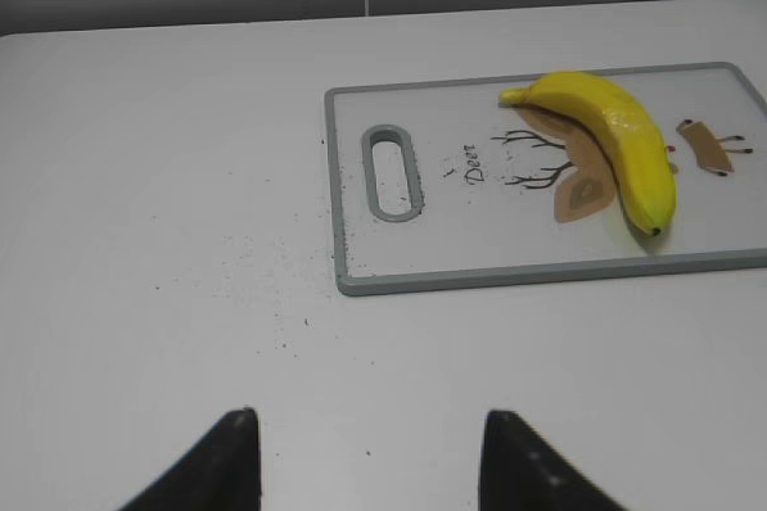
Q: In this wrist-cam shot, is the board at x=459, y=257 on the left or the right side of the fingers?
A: right
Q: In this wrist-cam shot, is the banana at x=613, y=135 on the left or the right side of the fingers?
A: right
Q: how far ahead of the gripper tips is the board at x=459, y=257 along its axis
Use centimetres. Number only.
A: 30.4
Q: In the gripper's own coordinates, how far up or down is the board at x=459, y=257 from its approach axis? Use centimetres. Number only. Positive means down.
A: 5.5
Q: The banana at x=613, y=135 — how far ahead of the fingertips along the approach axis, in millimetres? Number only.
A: 361
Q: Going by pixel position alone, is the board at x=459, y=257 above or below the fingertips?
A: above
